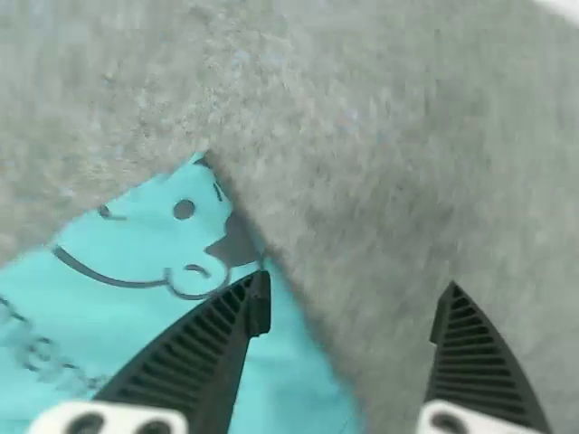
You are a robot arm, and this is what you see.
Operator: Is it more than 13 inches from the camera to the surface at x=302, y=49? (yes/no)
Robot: no
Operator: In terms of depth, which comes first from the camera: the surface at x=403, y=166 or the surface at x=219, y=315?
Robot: surface at x=219, y=315
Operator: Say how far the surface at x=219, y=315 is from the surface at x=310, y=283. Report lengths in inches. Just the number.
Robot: 4.3
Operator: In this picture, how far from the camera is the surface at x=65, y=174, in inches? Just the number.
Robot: 7.6
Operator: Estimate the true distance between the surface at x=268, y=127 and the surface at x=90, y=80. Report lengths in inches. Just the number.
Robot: 3.4
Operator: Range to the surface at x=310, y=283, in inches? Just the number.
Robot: 8.4
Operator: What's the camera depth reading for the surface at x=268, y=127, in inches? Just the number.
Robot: 8.4
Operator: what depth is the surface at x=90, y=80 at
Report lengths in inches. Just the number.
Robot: 7.7
